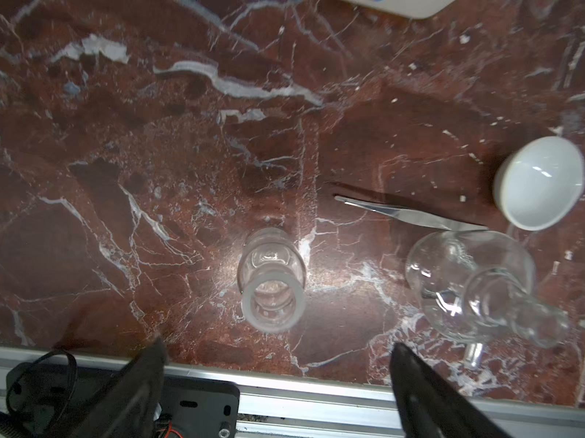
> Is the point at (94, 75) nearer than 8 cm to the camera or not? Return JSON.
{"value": false}
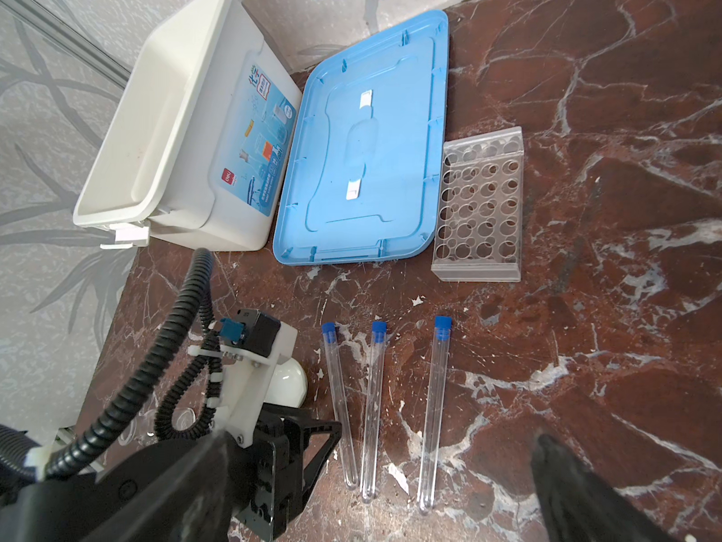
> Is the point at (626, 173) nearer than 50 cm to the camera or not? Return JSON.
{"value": true}
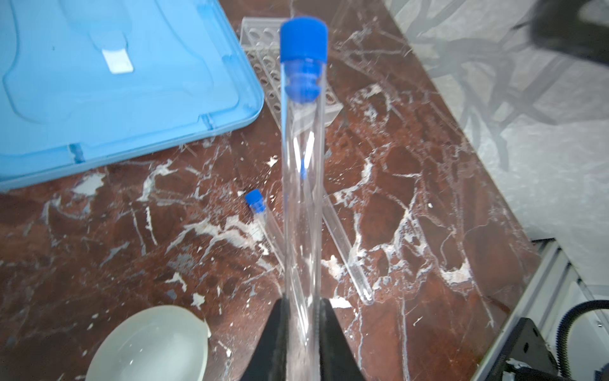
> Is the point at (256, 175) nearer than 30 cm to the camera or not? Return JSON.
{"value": true}
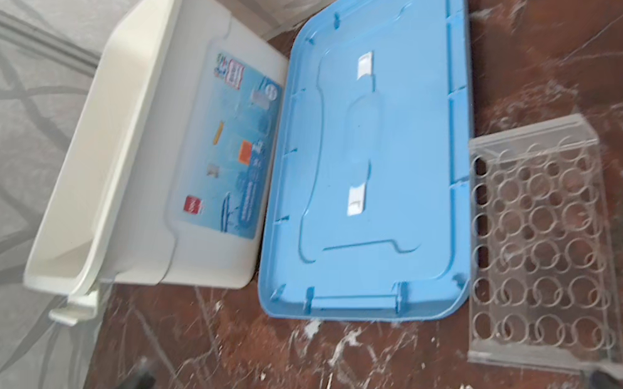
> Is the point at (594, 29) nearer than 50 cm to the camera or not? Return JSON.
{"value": true}
